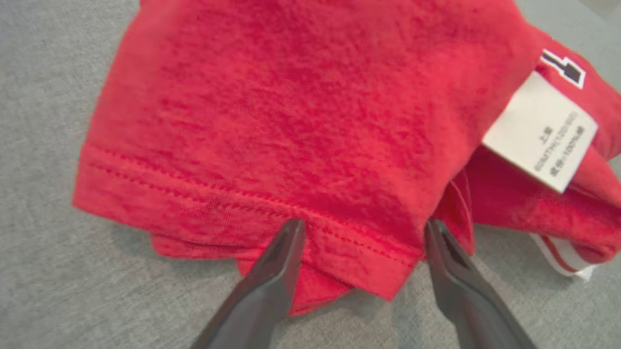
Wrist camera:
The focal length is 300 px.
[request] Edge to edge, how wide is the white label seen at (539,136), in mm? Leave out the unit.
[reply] 28
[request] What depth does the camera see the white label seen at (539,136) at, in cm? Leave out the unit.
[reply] 9.3
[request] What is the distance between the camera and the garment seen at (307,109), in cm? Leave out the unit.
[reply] 9.0
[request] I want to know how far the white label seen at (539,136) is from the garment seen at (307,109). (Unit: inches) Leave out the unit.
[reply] 2.9
